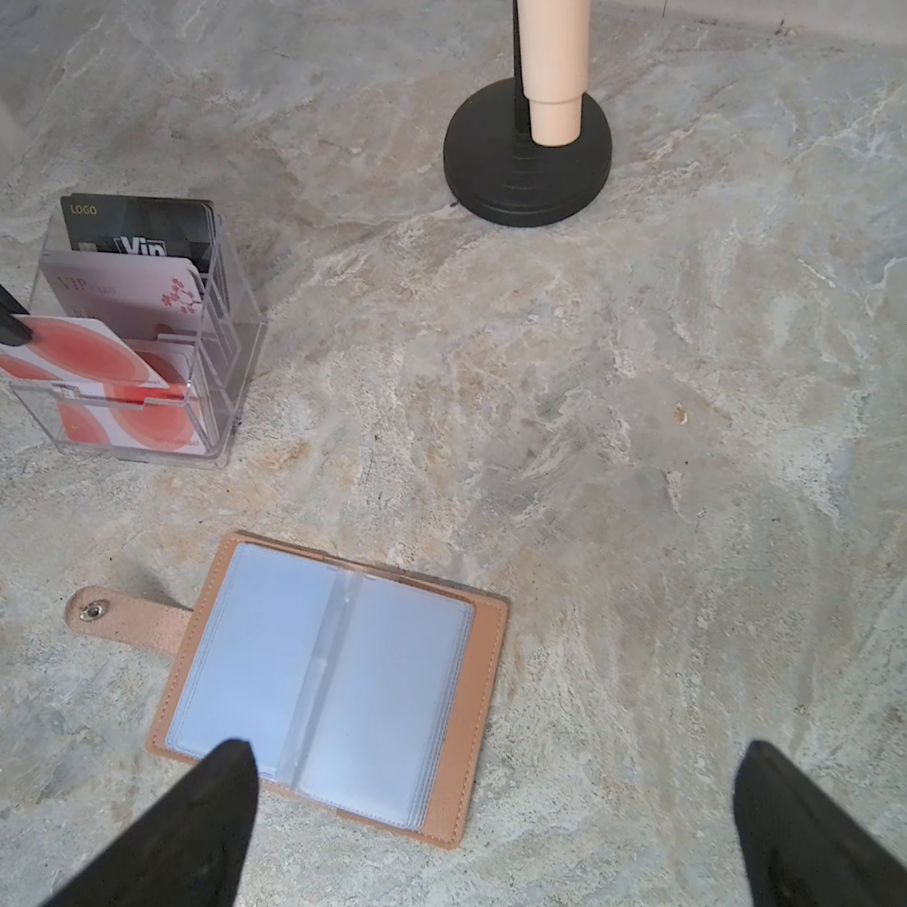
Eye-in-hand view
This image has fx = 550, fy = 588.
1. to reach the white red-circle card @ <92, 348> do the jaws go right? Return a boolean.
false
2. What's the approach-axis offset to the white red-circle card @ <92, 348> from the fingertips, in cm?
The white red-circle card @ <92, 348>: 18.9 cm.
